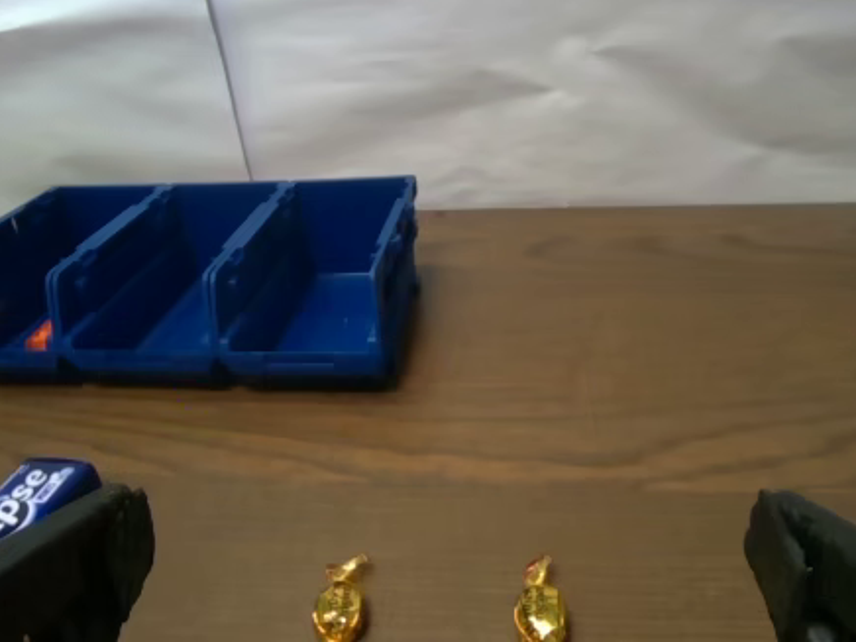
The along-axis distance from the fingertips to the blue candy pack at pixel column 52, row 481 works out to 15 cm.
The left-right offset of the blue candy pack at pixel column 52, row 481 with respect to the end effector is 20 cm to the left.
